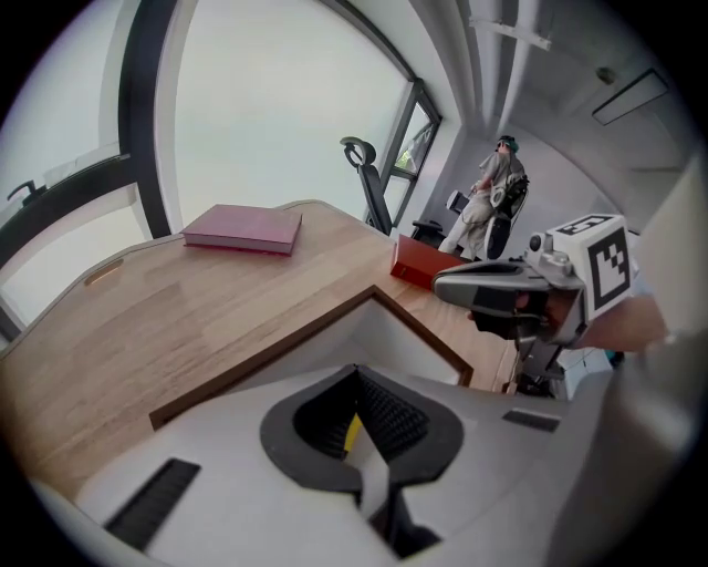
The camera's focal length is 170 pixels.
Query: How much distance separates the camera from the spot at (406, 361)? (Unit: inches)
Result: ~6.7 in
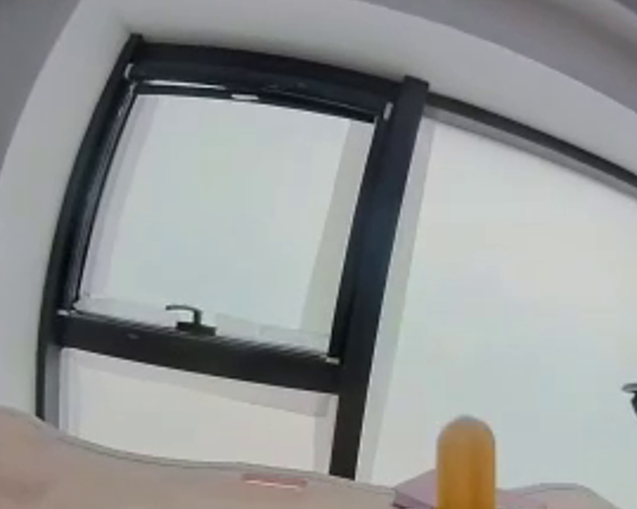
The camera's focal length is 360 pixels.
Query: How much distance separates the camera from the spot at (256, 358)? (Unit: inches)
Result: ~39.1 in
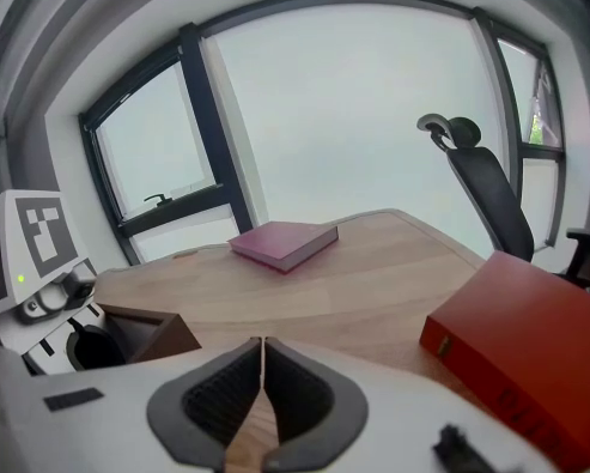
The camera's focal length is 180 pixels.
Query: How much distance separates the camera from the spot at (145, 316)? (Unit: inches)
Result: ~3.9 in
